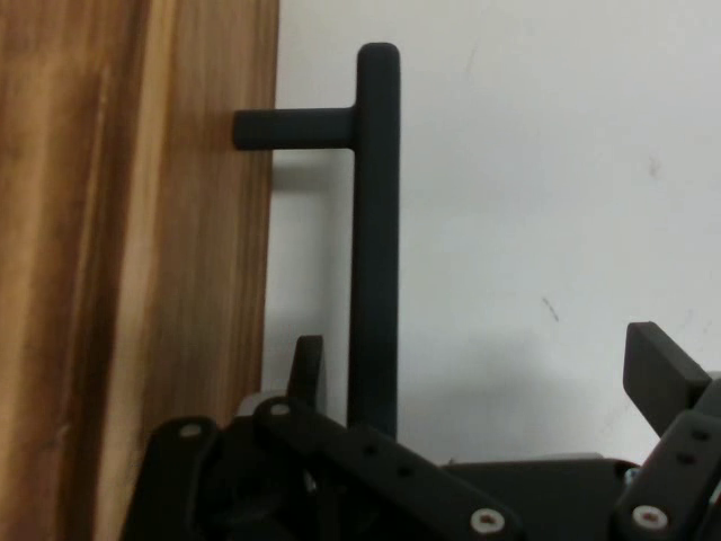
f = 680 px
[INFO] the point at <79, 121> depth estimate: 16.0 centimeters
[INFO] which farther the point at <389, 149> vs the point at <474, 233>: the point at <474, 233>
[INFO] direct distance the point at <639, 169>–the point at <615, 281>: 4.6 centimeters
